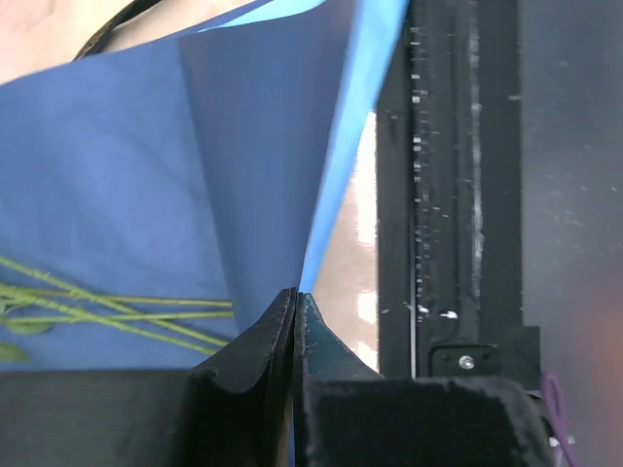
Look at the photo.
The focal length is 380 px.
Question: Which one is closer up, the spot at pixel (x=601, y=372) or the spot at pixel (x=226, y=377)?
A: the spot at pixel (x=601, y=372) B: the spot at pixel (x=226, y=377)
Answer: B

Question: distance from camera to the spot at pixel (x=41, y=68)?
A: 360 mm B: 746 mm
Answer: A

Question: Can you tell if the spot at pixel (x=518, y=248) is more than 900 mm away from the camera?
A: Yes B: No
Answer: B

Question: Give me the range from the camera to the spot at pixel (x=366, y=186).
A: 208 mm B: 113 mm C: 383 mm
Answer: C

